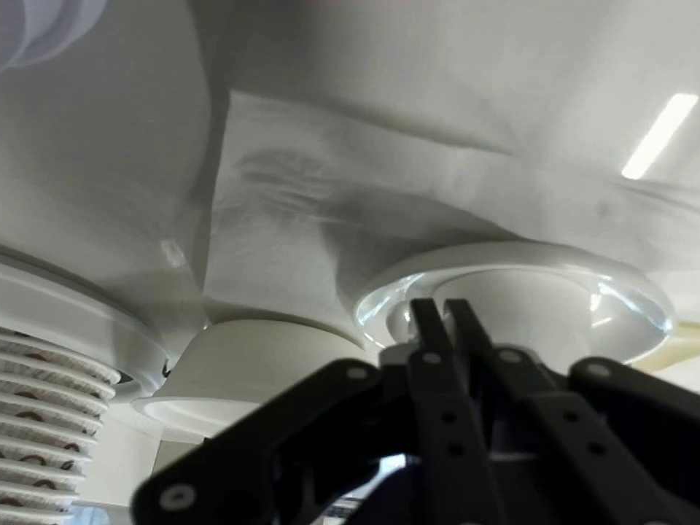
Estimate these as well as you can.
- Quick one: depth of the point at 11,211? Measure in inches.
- About 8.2 in.
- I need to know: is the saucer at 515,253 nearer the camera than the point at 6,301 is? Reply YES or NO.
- YES
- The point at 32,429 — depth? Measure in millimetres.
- 254 mm from the camera.
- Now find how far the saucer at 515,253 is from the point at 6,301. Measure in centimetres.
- My estimate is 22.0 cm.
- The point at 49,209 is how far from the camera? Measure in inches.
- Depth: 8.0 in.
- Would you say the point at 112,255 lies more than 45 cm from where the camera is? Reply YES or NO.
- NO
